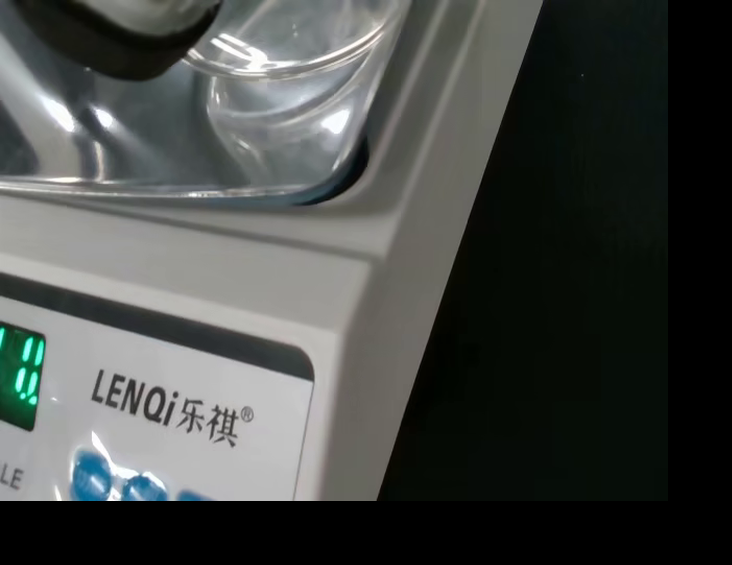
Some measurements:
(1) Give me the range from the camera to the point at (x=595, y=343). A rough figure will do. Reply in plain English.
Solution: In this image, the depth of the point at (x=595, y=343) is roughly 169 mm.
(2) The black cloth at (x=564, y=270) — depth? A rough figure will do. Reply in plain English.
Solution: Measured from the camera, the black cloth at (x=564, y=270) is 181 mm away.
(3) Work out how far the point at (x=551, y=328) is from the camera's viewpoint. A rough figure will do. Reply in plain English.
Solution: The point at (x=551, y=328) lies at roughly 174 mm from the camera.
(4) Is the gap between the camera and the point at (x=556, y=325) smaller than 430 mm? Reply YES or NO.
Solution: YES
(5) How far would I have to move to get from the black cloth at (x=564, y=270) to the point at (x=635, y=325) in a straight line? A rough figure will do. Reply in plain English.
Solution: Measured point to point, the black cloth at (x=564, y=270) and the point at (x=635, y=325) are 23 mm apart.
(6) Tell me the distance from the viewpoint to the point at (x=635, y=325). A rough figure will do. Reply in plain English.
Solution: The scene depth at the point at (x=635, y=325) is 168 mm.
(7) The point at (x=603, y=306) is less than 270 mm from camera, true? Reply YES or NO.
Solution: YES
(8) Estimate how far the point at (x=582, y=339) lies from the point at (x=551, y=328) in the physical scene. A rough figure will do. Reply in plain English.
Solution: The actual distance between the point at (x=551, y=328) and the point at (x=582, y=339) is close to 8 mm.
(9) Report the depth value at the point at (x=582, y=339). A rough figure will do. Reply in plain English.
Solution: Relative to the camera, the point at (x=582, y=339) sits at a depth of 170 mm.
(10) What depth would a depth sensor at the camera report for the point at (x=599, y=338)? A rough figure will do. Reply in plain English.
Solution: The camera is separated from the point at (x=599, y=338) by 169 mm.
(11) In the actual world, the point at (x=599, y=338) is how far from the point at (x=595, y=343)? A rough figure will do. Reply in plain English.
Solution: The distance from the point at (x=599, y=338) to the point at (x=595, y=343) is 2 mm.
